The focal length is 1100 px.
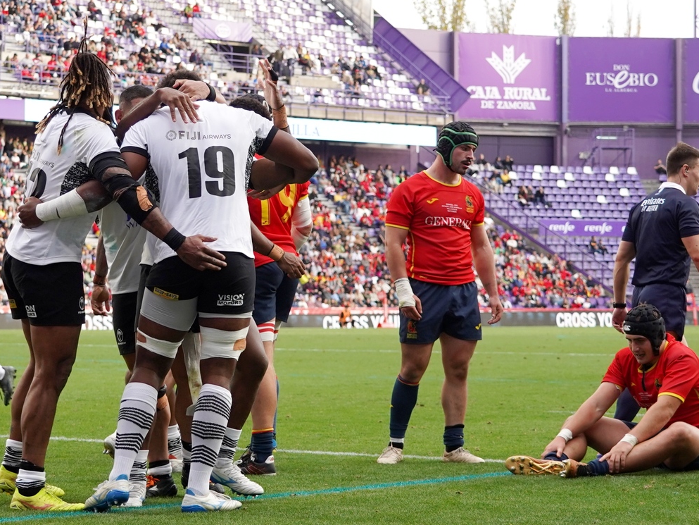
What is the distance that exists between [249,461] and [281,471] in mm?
216

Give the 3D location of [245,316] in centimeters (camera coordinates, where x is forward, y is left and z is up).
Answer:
(521, 49, -26)

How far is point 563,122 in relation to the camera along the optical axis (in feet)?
180

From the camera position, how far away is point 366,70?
154 feet

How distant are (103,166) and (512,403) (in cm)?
732

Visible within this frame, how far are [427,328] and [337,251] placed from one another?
32.0 meters

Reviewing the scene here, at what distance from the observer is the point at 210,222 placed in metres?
5.09

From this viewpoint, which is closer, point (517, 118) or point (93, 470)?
point (93, 470)

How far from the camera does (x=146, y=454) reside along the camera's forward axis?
553 centimetres

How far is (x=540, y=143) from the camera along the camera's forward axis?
54984 millimetres

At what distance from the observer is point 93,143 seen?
5.27 m

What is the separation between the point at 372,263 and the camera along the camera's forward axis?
39497mm

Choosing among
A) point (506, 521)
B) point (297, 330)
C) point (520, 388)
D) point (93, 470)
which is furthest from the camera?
point (297, 330)

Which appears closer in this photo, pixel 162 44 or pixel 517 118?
pixel 162 44

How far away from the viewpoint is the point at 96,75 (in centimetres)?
546

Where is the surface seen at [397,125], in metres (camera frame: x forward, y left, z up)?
(44.76, -1.94, 5.56)

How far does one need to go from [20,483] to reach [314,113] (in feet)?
126

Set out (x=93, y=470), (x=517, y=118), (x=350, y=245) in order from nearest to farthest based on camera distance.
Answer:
(x=93, y=470)
(x=350, y=245)
(x=517, y=118)

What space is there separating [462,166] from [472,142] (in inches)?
7.0

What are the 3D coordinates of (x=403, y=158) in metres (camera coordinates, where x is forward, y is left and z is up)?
(49.19, -2.41, 4.61)

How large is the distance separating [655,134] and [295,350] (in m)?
38.6

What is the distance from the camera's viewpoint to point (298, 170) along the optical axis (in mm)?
5608
